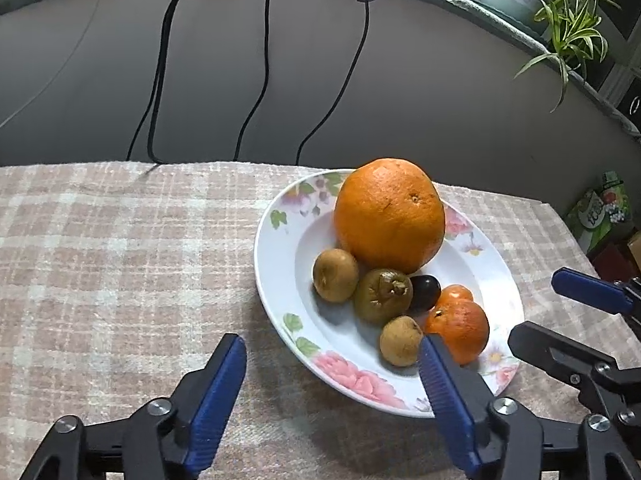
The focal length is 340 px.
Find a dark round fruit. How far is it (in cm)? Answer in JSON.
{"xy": [426, 287], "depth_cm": 19.9}
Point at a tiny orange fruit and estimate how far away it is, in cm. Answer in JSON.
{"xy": [460, 322], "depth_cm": 16.8}
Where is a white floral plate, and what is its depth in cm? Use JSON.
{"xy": [325, 334], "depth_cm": 17.0}
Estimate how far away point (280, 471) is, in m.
0.130
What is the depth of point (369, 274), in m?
0.187
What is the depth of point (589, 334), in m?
0.265
